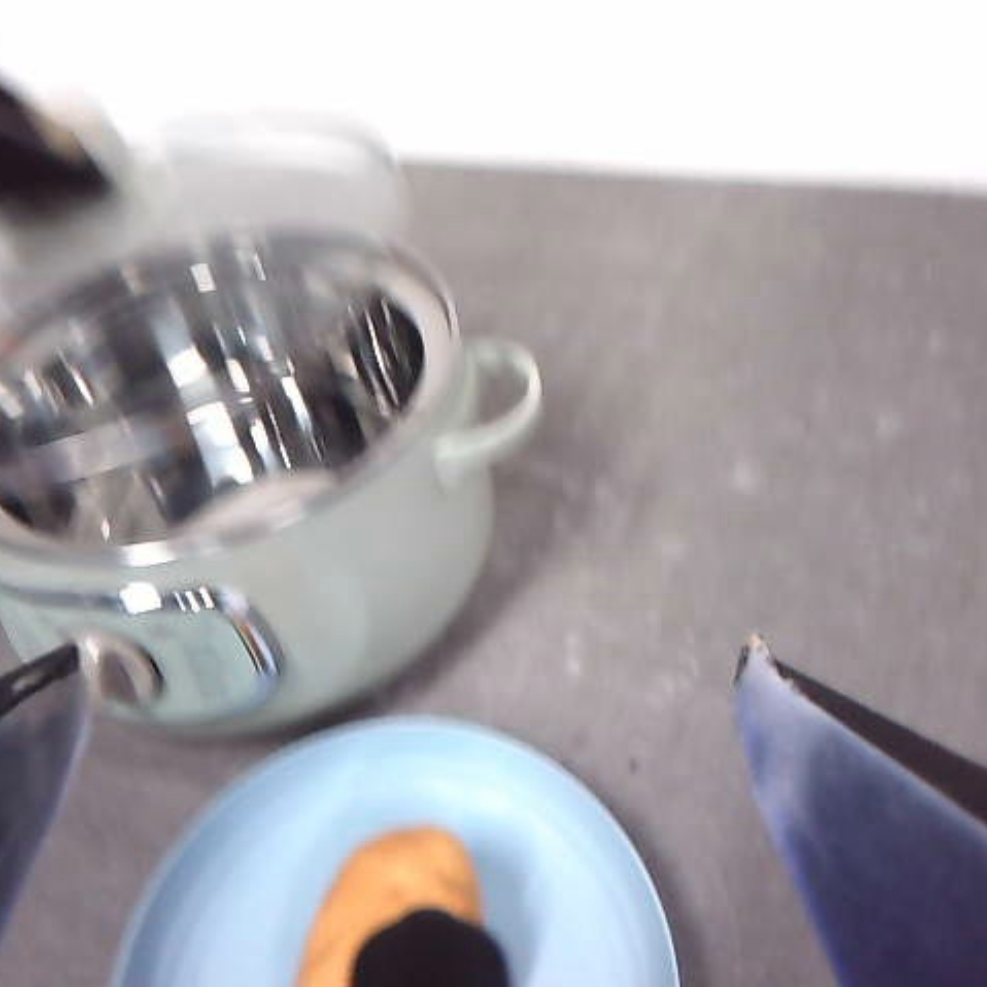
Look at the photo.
With depth held fixed, what translation aligns the gripper with the plate located at (x=563, y=827)? No need to be exact.
Answer: Right 6 centimeters, down 18 centimeters
Is the potato located at (x=388, y=897) less than 40 centimeters from where the fingers end?
Answer: Yes
Give the along-axis distance from the fingertip plane to the steamer located at (x=256, y=559). No need to be exact.
Answer: 20 centimeters
sideways offset the steamer located at (x=256, y=559) vs gripper
No need to be exact.
Answer: Left 6 centimeters
What advance is still needed to bring the fingertips level with the plate located at (x=563, y=827)? No need to be exact.
Answer: 18 centimeters
